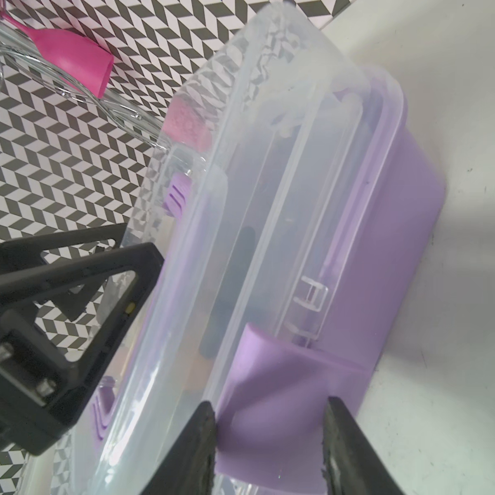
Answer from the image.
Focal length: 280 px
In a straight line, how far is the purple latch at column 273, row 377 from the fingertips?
1.7 centimeters in a straight line.
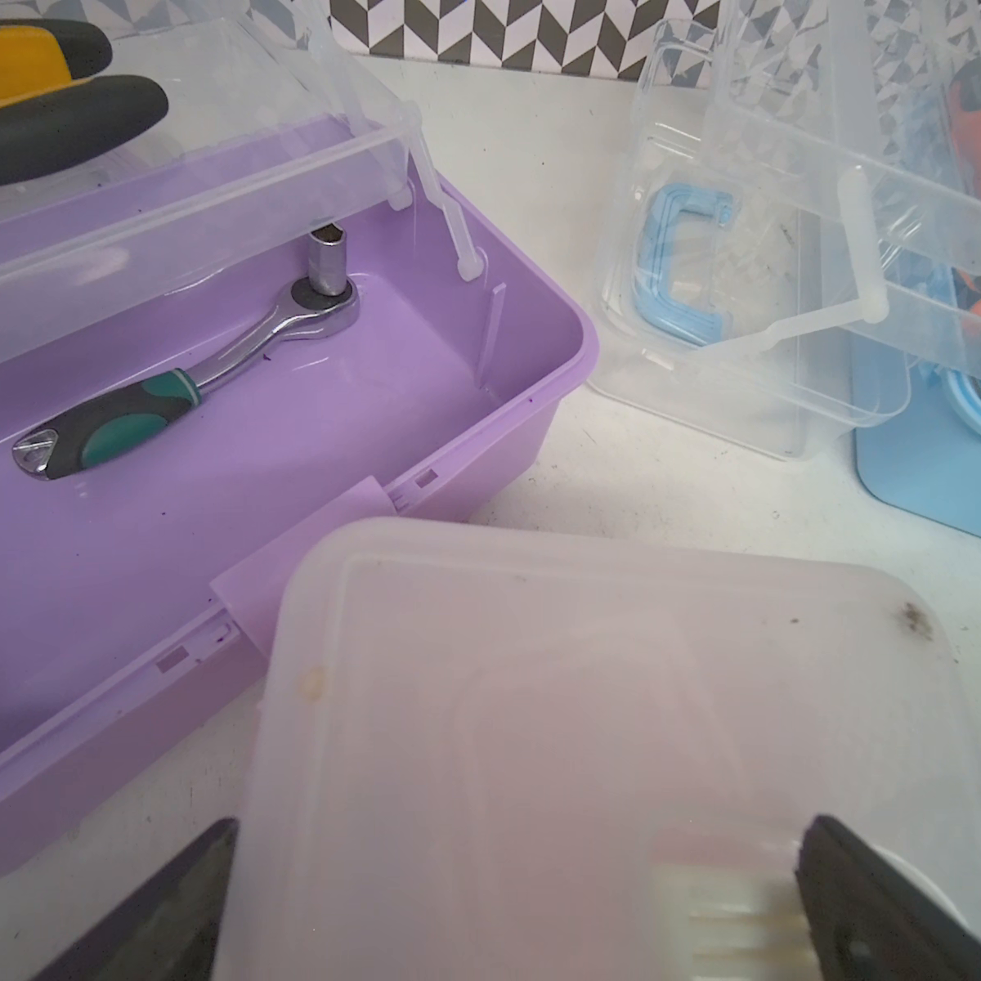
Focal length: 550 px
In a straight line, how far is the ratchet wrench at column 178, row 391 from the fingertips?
21.3 centimeters in a straight line.
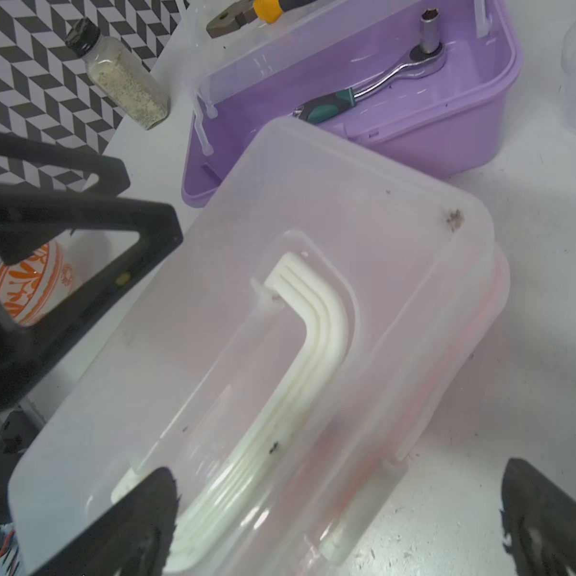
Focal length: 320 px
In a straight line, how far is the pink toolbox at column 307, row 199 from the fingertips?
10.7 centimeters in a straight line.
